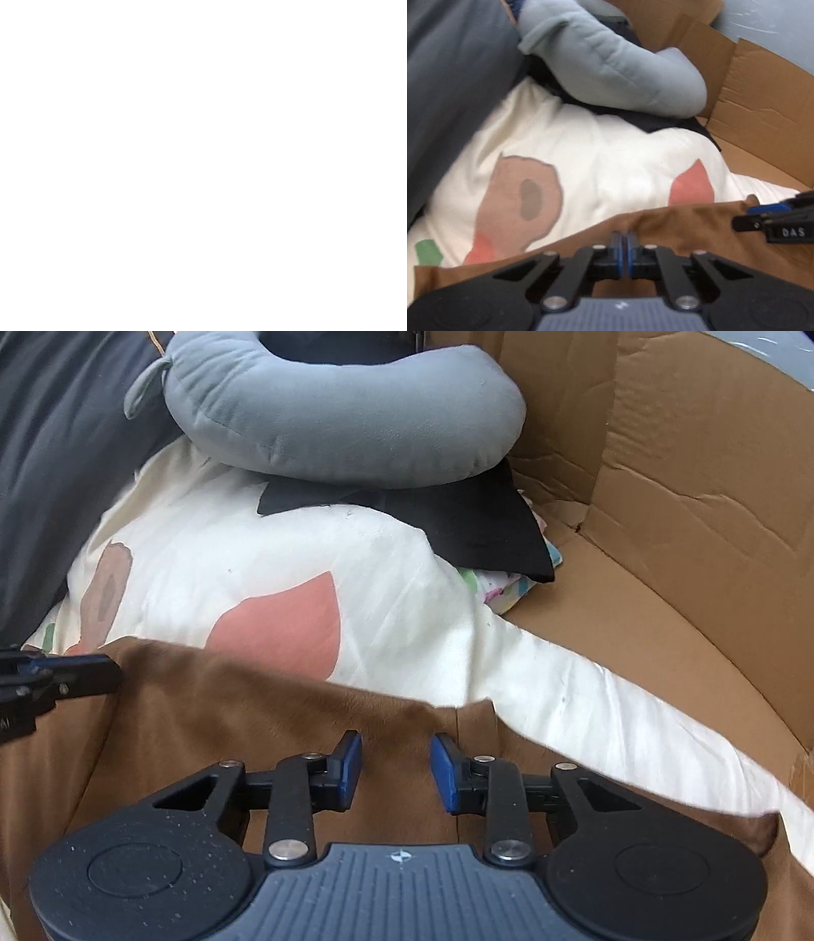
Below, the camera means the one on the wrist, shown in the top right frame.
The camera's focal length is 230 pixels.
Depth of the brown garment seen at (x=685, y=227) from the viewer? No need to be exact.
approximately 18 cm
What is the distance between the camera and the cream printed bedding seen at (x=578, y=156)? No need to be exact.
approximately 19 cm
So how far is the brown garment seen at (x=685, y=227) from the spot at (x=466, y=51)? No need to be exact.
approximately 25 cm
